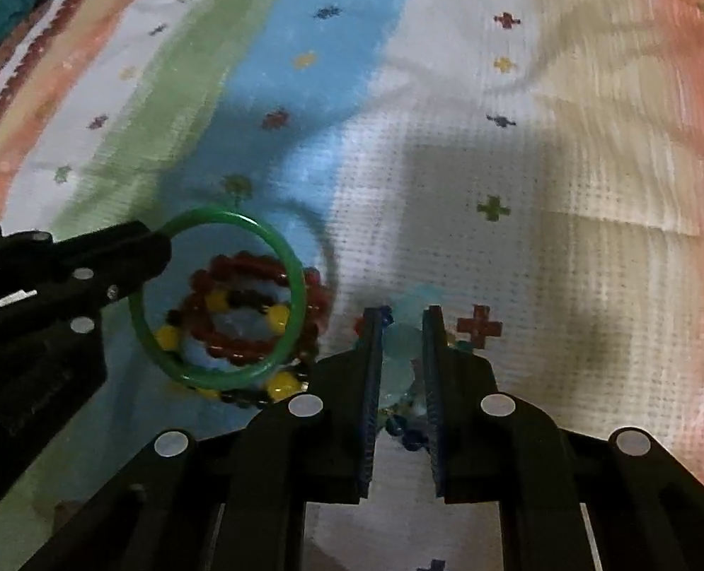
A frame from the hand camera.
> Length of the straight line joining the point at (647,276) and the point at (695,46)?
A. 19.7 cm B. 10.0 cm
A.
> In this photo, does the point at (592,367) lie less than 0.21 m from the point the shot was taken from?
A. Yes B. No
A.
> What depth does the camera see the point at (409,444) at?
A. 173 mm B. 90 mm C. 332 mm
A.
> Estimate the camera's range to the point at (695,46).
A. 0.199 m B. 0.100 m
A.
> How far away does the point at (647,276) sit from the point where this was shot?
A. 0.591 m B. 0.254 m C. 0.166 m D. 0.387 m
C.
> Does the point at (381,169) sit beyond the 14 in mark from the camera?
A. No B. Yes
A.
